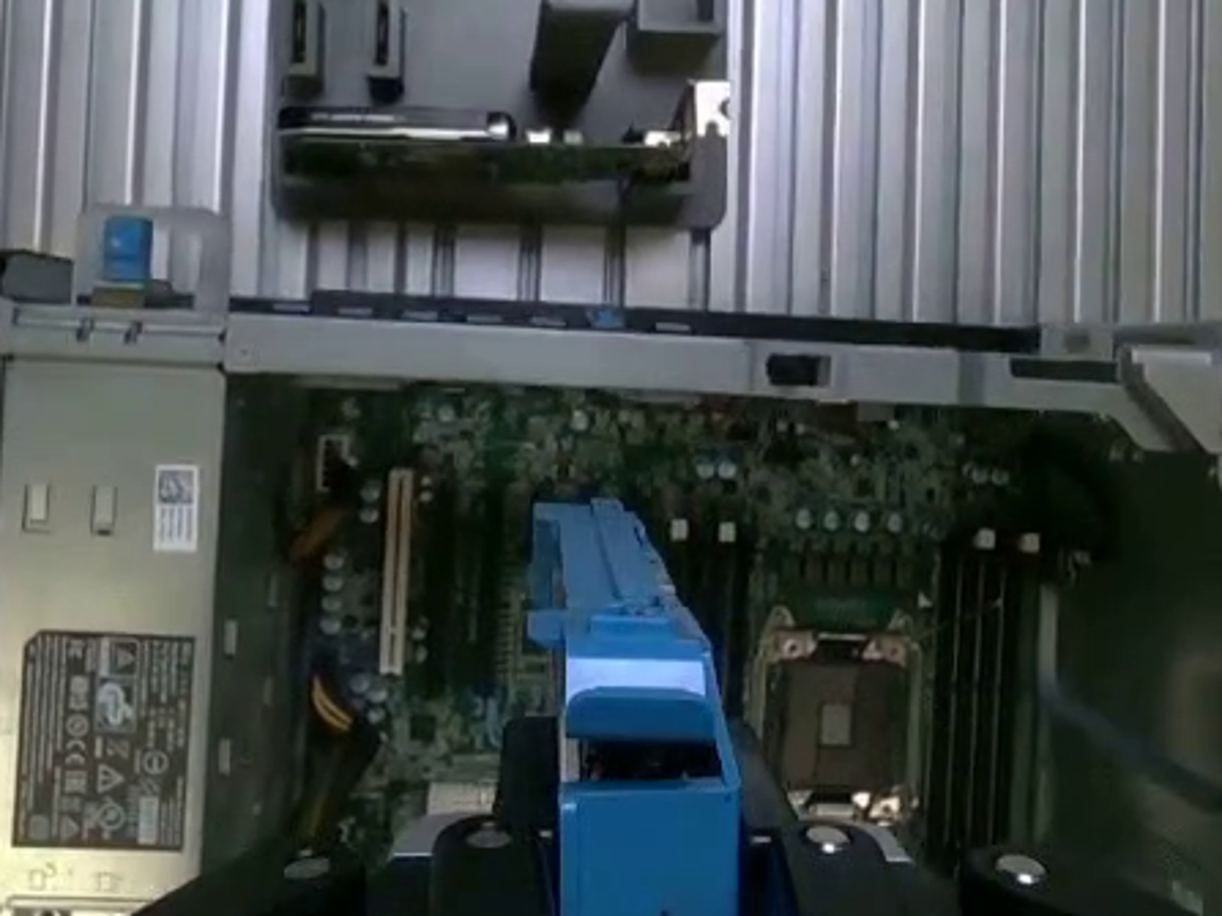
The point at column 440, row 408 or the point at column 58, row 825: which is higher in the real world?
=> the point at column 58, row 825
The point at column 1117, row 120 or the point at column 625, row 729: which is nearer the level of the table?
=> the point at column 1117, row 120
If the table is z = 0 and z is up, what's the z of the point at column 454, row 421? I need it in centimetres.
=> 1.9 cm
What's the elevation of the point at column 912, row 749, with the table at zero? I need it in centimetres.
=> 2.1 cm
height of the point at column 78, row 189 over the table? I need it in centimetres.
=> 0.0 cm
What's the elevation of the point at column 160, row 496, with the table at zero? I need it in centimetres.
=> 16.6 cm
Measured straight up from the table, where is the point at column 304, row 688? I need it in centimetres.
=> 4.1 cm
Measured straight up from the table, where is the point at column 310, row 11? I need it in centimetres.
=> 3.2 cm
